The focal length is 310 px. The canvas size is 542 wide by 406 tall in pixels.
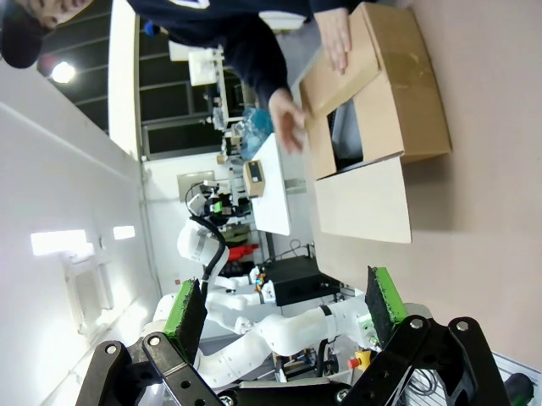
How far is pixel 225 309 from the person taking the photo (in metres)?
2.673

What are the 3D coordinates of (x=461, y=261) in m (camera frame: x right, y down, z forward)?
(0.302, 0.084, 0.423)

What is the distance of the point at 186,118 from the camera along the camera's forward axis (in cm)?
526.9

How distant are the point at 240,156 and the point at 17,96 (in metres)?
3.490

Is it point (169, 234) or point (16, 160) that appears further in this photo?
point (169, 234)

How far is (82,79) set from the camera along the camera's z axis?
4164mm

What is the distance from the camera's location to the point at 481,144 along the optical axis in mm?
351

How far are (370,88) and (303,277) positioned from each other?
95.07 inches

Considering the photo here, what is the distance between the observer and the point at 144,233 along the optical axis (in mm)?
4950

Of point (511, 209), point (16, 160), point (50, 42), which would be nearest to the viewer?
point (511, 209)

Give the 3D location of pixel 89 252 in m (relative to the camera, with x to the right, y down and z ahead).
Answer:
(-1.862, 0.443, 2.761)

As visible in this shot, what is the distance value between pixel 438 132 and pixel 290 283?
2356mm

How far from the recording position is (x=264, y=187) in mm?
2057

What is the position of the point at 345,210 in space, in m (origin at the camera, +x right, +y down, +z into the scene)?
(0.142, 0.002, 0.585)

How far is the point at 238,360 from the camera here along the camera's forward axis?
894mm

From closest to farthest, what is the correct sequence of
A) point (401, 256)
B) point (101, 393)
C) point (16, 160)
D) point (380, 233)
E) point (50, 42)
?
point (101, 393) < point (380, 233) < point (401, 256) < point (16, 160) < point (50, 42)

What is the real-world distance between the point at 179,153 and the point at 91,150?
2.117m

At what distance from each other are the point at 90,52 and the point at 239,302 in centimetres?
468.6

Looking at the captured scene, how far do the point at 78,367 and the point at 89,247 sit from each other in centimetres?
129.4

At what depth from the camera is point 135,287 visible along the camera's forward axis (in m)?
3.931

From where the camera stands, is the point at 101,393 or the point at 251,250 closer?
the point at 101,393

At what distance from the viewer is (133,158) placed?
16.374 feet

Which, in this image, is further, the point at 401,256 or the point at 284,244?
the point at 284,244
